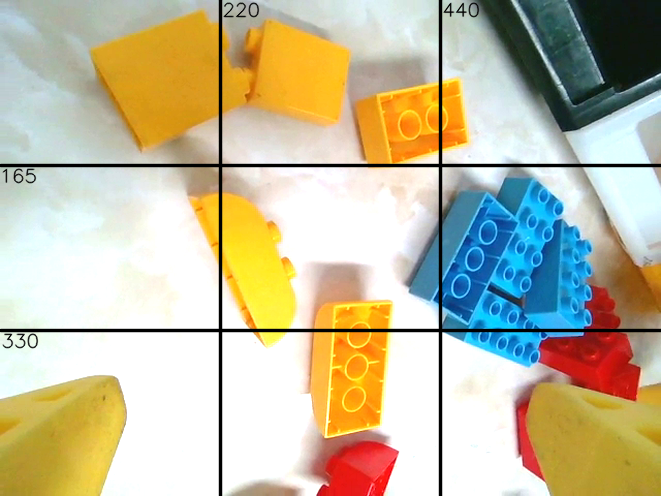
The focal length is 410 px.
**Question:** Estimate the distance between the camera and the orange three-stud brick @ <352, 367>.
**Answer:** Close to 19.6 cm.

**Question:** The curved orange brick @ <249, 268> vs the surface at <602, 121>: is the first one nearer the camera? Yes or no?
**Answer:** yes

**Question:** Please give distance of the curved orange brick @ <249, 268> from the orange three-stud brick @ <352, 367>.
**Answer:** roughly 7.9 cm

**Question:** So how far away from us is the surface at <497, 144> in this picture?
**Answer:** Estimated at 23.7 cm.

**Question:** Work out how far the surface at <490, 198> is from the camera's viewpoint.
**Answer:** The camera is 20.9 cm from the surface at <490, 198>.

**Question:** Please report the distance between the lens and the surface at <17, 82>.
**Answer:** 13.8 cm from the camera.

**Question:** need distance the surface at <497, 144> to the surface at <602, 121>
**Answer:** Just about 5.2 cm.

